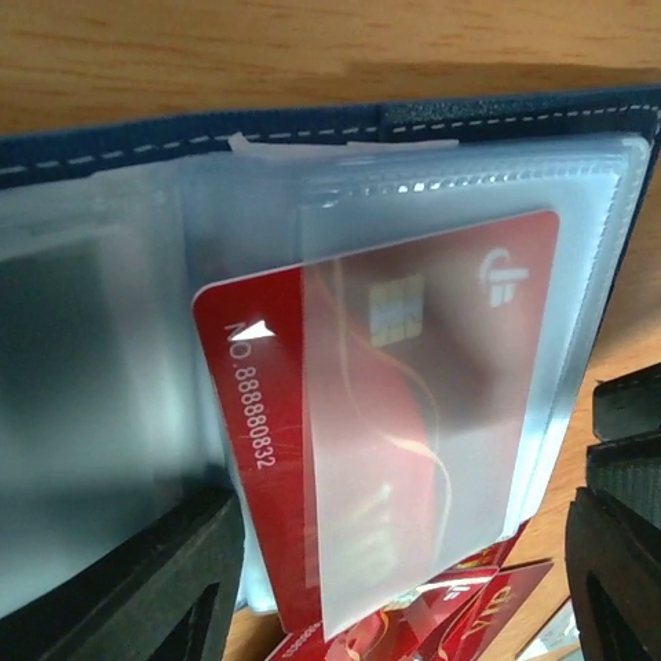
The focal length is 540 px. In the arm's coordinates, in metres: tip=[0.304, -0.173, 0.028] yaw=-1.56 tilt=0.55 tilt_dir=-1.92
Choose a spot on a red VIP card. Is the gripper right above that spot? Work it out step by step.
Red VIP card: pixel (419, 340)
Where the gripper would land: (388, 492)
Gap right in the picture ≈ 0.006 m
Gap up in the picture ≈ 0.033 m
Picture right, in the arm's axes = (cos(yaw), sin(yaw)) = (cos(-1.56), sin(-1.56)) = (0.011, -1.000)
Picture up, in the arm's axes = (-sin(yaw), cos(yaw)) = (1.000, 0.011)
Move = gap right × picture right + gap up × picture up = 0.006 × (0.011, -1.000) + 0.033 × (1.000, 0.011) = (0.033, -0.006) m
Goal = tip + move = (0.304, -0.173) + (0.033, -0.006) = (0.337, -0.179) m
Distance to move = √(0.033² + (-0.006)²) = 0.034 m
Lined up (within 0.02 m)? 0.034 ≥ 0.02, so no
